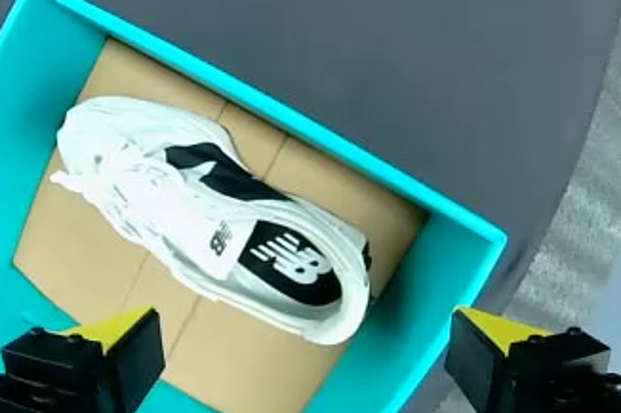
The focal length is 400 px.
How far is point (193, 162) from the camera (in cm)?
28.4
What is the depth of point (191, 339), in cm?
35.5
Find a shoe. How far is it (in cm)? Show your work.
Location: (160, 170)
Opposite edges: (172, 273), (248, 173)
Span in pixels = √((248 − 172)² + (273 − 173)²) = 126 px
Physical span ≈ 9.0 cm
Depth = focal length × physical span / span in pixels = 400 × 9.0 / 126 = 28.6 cm
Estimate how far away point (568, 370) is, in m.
0.063
